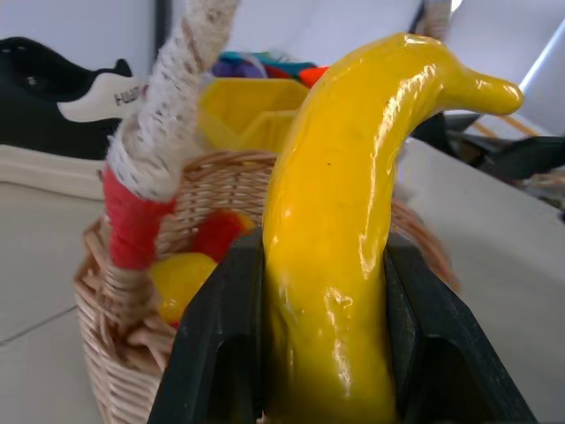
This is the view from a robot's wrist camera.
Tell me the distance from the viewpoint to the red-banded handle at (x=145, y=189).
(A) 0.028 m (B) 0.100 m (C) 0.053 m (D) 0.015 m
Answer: (B)
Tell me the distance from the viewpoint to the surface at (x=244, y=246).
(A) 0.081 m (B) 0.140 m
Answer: (A)
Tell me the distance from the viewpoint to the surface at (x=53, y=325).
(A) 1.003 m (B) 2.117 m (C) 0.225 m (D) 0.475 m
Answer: (C)
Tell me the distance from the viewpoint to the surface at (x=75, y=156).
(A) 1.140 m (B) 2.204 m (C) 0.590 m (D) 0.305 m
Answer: (D)
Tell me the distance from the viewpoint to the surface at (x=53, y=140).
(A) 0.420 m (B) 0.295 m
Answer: (B)
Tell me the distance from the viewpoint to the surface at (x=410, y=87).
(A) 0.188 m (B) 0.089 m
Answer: (B)
